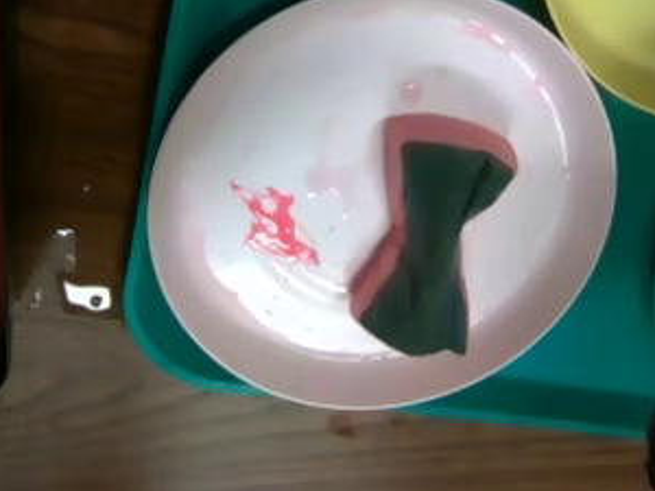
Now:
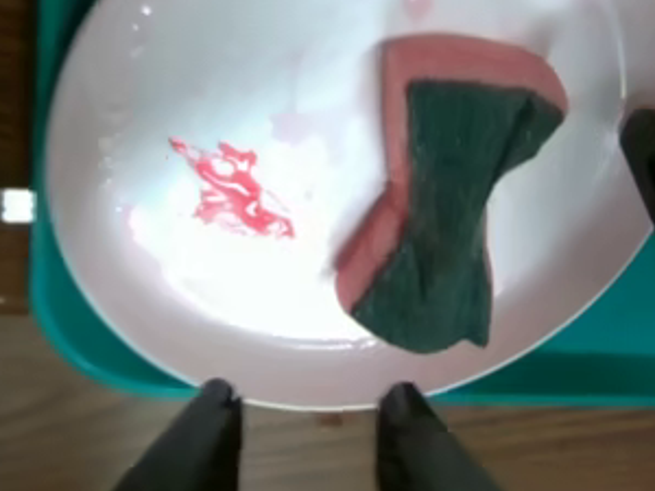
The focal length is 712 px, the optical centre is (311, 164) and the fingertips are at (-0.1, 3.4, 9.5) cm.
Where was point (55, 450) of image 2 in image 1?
[118, 441]
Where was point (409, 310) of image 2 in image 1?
[403, 319]
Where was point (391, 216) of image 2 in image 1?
[393, 250]
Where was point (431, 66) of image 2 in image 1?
[419, 134]
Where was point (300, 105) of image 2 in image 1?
[326, 162]
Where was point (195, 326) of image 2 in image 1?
[244, 332]
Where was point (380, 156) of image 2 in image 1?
[385, 203]
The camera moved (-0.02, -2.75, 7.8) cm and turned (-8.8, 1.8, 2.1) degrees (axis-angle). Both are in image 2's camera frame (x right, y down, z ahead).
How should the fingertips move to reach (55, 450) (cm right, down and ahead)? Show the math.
Match in image 1: (118, 441)
Lens distortion: small
With the camera's turn undone = (118, 441) rotated by (8.8, -1.8, -2.1) degrees = (111, 330)
Shift in y = 330 - 450 = -120 px
Pixels from centre = 330 - 164 = 166 px
Depth = (focal length · move down - pixels from centre · move ahead) / shift = (712 · (-2.75) - 166 · 7.8) / (-120) = (-1958 - 1294.8) / (-120) = -3252.8 / (-120) = 27.1 cm
Right of the camera = (x - centre x) · depth / focal length = (55 - 311) · 27.1 / 712 = -9.7 cm
Down from the camera = (y - centre y) · depth / focal length = (450 - 164) · 27.1 / 712 = 10.9 cm
Offset = (right, down, depth) - fingertips = (-9.7, 10.9, 27.1) - (-0.1, 3.4, 9.5) = (-9.6, 7.5, 17.6) cm
Is that point where the fingertips would close? no
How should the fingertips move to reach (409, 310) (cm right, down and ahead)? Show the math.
Match in image 1: (403, 319)
Lens distortion: small
With the camera's turn undone = (403, 319) rotated by (8.8, -1.8, -2.1) degrees = (382, 204)
Shift in y = 204 - 310 = -106 px
Pixels from centre = 204 - 164 = 40 px
Depth = (focal length · move down - pixels from centre · move ahead) / shift = (712 · (-2.75) - 40 · 7.8) / (-106) = (-1958 - 312) / (-106) = -2270 / (-106) = 21.4 cm
Right of the camera = (x - centre x) · depth / focal length = (409 - 311) · 21.4 / 712 = 2.9 cm
Down from the camera = (y - centre y) · depth / focal length = (310 - 164) · 21.4 / 712 = 4.4 cm
Offset = (right, down, depth) - fingertips = (2.9, 4.4, 21.4) - (-0.1, 3.4, 9.5) = (3.0, 1.0, 11.9) cm
Is that point where the fingertips would close? no
